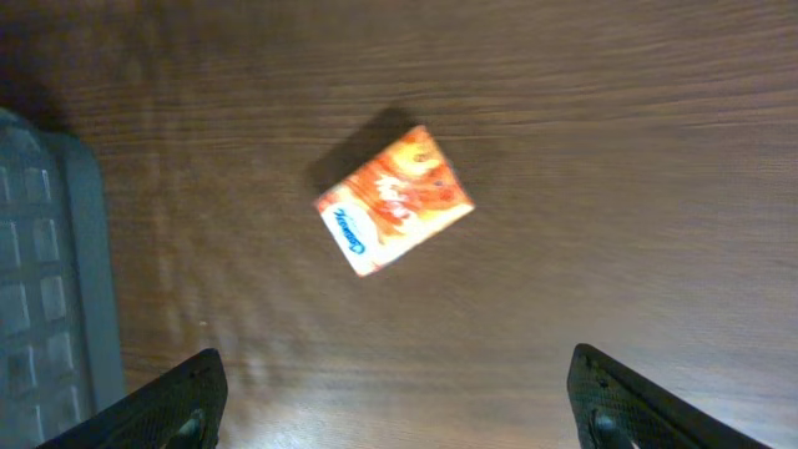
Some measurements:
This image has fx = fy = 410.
The distance between the camera and the small orange Kleenex pack comes out to 21.5 cm.
